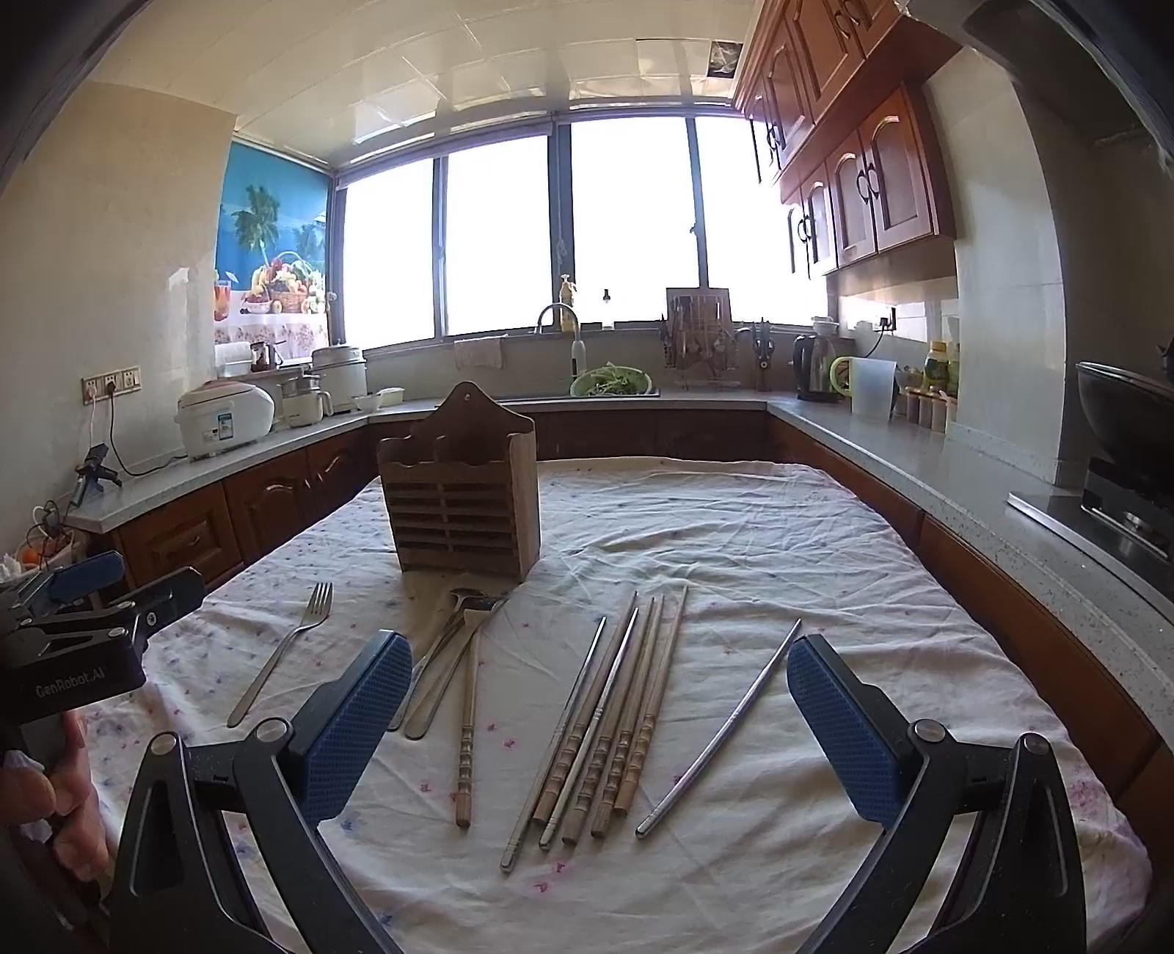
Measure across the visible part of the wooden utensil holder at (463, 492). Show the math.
Physical size: about 19.1 cm
Edges: (454, 386), (461, 573)
Size in pixels = sqrt((461 - 454)^2 + (573 - 386)^2) = 187 px
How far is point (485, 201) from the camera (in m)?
1.91
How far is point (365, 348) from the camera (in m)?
2.14
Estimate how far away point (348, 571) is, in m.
0.44
